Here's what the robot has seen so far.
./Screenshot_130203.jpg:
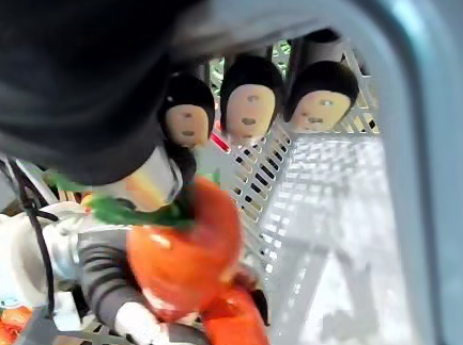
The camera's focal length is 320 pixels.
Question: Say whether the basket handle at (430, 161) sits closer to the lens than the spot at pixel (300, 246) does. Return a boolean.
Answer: true

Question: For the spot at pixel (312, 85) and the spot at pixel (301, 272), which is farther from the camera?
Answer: spot at pixel (301, 272)

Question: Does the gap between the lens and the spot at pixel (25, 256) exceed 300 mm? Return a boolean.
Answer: false

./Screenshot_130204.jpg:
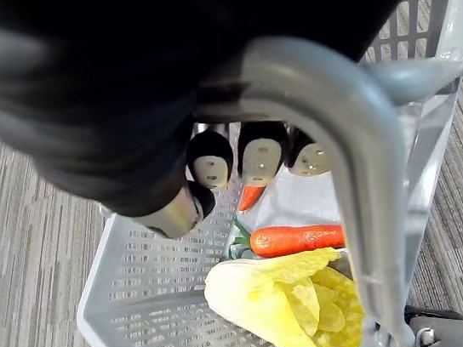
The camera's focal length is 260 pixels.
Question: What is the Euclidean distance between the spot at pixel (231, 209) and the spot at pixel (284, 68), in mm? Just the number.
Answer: 323

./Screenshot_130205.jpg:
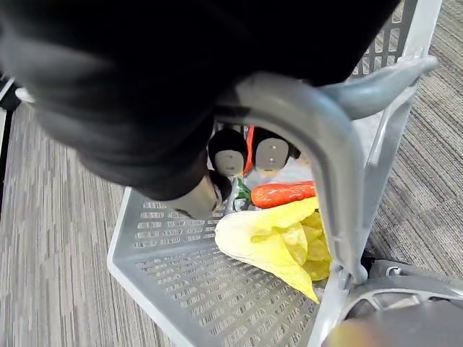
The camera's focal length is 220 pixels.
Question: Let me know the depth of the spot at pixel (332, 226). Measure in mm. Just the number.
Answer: 80

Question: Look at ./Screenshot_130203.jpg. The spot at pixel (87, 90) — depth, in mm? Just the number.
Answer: 60

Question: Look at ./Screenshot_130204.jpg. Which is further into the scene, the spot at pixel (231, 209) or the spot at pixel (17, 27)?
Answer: spot at pixel (231, 209)

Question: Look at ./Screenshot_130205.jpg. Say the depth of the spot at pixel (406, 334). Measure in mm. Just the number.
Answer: 149

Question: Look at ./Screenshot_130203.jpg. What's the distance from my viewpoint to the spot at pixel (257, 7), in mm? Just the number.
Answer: 60

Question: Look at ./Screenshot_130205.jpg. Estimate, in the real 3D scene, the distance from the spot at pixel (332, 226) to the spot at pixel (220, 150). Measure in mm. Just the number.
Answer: 52

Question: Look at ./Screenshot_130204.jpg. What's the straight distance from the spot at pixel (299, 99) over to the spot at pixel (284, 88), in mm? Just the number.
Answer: 4

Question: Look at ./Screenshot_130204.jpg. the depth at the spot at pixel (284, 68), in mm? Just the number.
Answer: 53

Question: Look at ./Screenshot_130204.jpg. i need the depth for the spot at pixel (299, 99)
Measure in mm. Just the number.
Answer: 55

